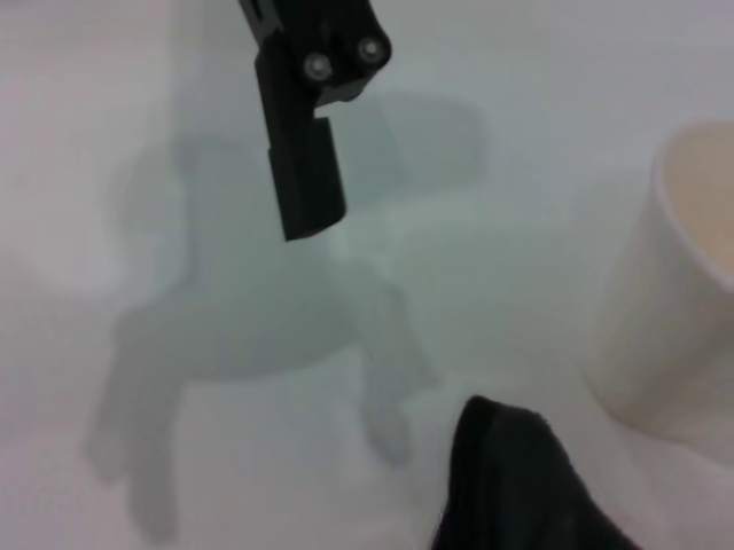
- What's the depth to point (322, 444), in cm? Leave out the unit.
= 22.4
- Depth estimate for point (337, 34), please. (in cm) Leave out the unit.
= 14.9
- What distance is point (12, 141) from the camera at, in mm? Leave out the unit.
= 277
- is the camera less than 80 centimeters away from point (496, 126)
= yep
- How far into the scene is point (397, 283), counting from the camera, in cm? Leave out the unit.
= 26.3
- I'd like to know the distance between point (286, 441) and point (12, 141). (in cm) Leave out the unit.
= 16.6
